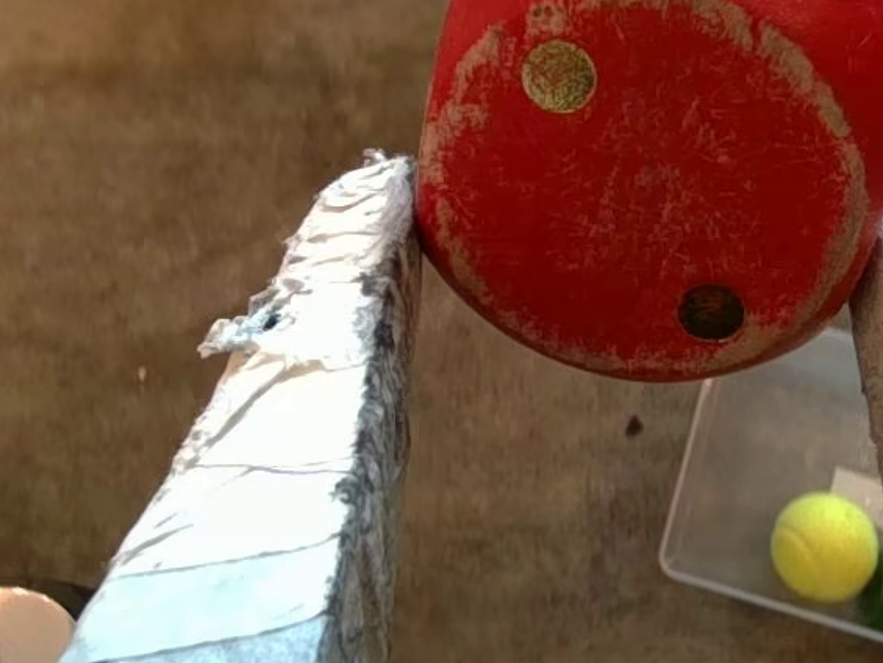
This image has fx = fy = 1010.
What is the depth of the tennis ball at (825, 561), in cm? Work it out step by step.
True size ≈ 6.9 cm
Opposite edges: (825, 490), (825, 604)
Size in the image = 604 − 490 = 114 px
Depth = focal length × true size ÷ size in the image = 1010 × 6.9 ÷ 114 = 61.1 cm
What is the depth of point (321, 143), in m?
0.780
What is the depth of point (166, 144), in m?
0.781
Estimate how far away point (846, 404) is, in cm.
70.4
